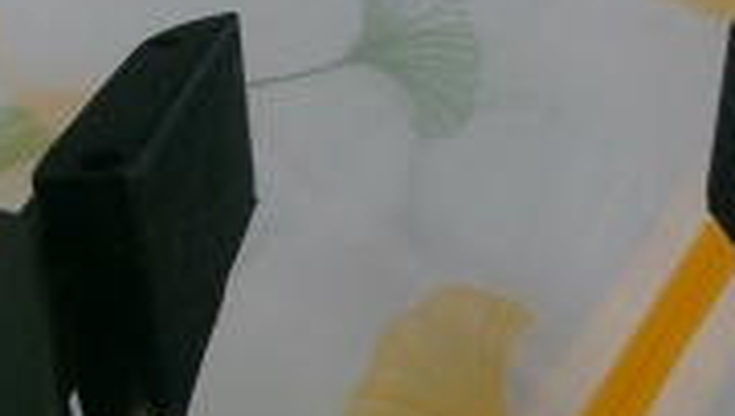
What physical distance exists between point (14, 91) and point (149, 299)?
0.480 feet

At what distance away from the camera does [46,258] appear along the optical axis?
0.259ft

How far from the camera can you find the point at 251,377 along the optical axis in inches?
6.78

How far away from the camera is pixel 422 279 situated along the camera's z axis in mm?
181

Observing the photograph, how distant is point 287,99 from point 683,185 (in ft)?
0.299

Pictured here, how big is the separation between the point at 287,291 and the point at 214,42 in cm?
8.9

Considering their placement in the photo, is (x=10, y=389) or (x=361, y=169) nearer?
(x=10, y=389)

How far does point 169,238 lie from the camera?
0.083m

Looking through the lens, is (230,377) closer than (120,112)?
No

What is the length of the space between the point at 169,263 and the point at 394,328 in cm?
9.8

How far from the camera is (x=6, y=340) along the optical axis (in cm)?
6.6

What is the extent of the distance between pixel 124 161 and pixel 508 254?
0.388 ft

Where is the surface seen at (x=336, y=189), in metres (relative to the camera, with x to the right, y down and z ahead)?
(-0.006, -0.004, 0.191)

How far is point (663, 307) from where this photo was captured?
7.12 inches

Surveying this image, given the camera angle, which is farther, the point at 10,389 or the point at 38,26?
the point at 38,26

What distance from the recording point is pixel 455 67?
0.208 m

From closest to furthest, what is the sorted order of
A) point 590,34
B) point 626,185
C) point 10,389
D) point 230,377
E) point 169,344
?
point 10,389 → point 169,344 → point 230,377 → point 626,185 → point 590,34

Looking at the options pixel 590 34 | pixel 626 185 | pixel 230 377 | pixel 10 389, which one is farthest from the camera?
pixel 590 34

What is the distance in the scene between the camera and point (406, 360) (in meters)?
0.174

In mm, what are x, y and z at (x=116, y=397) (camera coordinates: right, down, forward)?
(-23, 17, 84)

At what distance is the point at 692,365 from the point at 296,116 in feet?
0.324

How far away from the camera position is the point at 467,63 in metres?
0.210

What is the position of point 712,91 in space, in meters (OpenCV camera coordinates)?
(0.083, -0.028, 0.207)
